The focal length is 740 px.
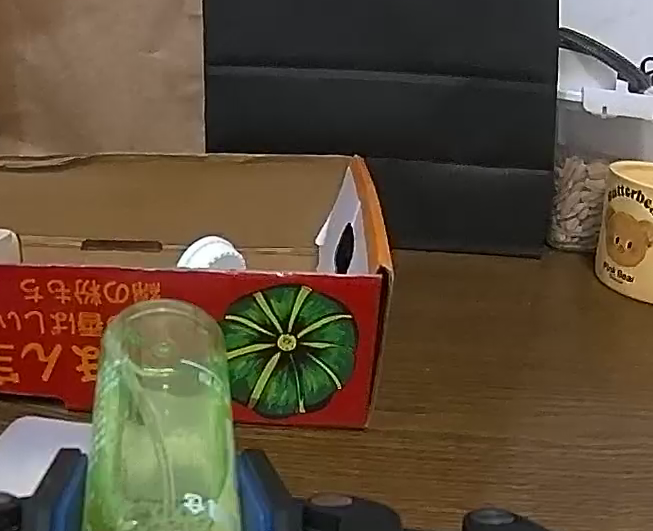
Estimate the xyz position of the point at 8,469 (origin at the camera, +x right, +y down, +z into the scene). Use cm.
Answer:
(-9.5, 6.3, 20.5)

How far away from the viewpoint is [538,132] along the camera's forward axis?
1.738ft

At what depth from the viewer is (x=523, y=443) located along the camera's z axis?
0.318m

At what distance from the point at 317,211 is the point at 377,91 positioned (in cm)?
10.0

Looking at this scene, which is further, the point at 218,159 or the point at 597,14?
the point at 597,14

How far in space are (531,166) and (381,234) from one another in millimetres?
243

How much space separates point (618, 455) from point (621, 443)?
0.012 meters

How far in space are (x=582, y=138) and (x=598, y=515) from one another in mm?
344

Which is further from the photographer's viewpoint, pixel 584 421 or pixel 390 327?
pixel 390 327

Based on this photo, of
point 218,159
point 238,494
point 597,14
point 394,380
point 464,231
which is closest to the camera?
point 238,494

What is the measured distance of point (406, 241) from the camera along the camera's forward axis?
22.15 inches

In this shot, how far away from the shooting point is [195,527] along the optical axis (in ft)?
0.361

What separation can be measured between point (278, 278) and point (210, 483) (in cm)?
17.7

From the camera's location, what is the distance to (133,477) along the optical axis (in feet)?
0.378

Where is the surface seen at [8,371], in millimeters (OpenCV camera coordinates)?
(-141, 48, 308)

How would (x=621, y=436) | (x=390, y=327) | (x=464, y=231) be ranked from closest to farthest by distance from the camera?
(x=621, y=436) < (x=390, y=327) < (x=464, y=231)

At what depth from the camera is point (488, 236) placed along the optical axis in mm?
555

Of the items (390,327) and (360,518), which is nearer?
(360,518)

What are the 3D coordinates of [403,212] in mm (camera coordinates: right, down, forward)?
(58, -39, 557)

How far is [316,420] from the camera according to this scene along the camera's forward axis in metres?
0.317

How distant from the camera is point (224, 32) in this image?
0.527 m

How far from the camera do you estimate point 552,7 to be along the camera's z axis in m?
0.500

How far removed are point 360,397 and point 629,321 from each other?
22.7 cm
